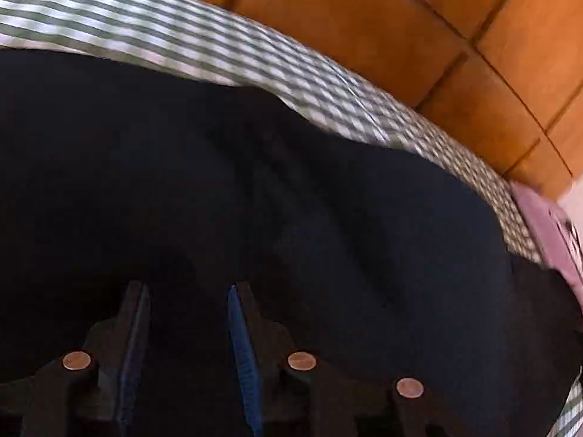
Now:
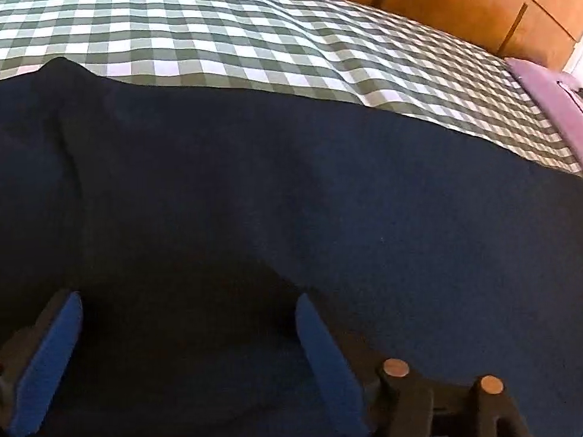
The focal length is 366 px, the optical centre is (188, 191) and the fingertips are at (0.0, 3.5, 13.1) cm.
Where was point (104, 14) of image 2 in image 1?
[237, 58]
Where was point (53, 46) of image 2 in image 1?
[203, 71]
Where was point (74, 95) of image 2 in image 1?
[274, 123]
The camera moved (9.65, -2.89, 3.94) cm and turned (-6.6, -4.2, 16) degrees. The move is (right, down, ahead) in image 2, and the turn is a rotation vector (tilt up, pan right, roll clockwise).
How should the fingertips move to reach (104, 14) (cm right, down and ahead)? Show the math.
Same point in image 1: (237, 58)
Lens distortion: too large to triangulate
Depth ≈ 27.1 cm
Right of the camera ≈ -7.0 cm
Down from the camera ≈ -14.6 cm
From the fingertips = (right, down, depth) − fingertips = (-7.0, -14.6, 27.1) − (0.0, 3.5, 13.1) = (-7.0, -18.1, 14.0) cm
Between the fingers? no
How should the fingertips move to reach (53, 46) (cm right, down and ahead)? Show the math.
Same point in image 1: (203, 71)
Lens distortion: too large to triangulate
Depth ≈ 23.5 cm
Right of the camera ≈ -9.8 cm
Down from the camera ≈ -10.4 cm
From the fingertips = (right, down, depth) − fingertips = (-9.8, -10.4, 23.5) − (0.0, 3.5, 13.1) = (-9.8, -13.9, 10.4) cm
Between the fingers? no
